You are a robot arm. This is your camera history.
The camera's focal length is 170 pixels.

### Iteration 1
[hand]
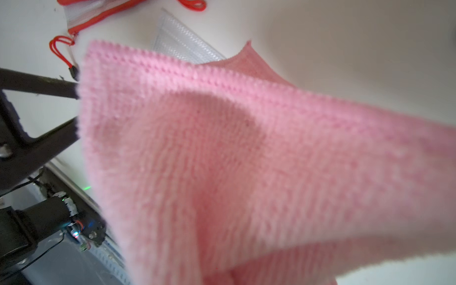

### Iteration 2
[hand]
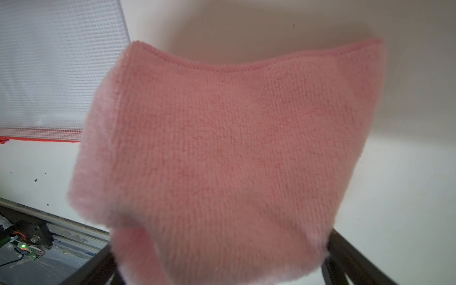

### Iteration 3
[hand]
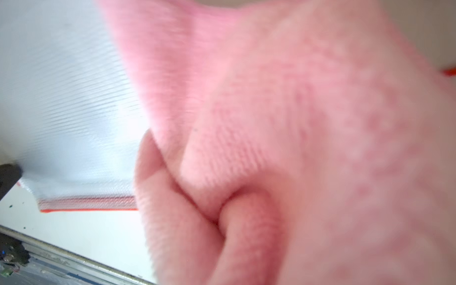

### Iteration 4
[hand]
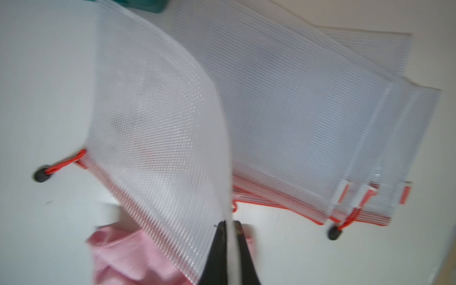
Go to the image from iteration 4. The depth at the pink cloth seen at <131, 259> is twenty-two centimetres.
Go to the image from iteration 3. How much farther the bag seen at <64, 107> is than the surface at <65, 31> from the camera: two centimetres.
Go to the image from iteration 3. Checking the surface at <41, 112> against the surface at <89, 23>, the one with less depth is the surface at <89, 23>.
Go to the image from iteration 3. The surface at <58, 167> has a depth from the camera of fifteen centimetres.
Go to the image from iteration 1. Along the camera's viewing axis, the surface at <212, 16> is sixteen centimetres out.
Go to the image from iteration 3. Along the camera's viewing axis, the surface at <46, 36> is ten centimetres out.
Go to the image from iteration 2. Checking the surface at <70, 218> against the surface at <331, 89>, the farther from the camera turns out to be the surface at <70, 218>.
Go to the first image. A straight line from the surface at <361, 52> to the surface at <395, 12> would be three centimetres long.
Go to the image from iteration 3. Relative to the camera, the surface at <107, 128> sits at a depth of twelve centimetres.
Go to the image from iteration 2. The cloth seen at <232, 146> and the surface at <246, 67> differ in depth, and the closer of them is the cloth seen at <232, 146>.
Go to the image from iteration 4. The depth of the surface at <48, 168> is twenty centimetres.
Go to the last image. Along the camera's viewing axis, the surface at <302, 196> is twenty-two centimetres out.
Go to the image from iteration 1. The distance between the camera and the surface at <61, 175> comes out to thirty-four centimetres.
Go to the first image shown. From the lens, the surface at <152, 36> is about eighteen centimetres away.
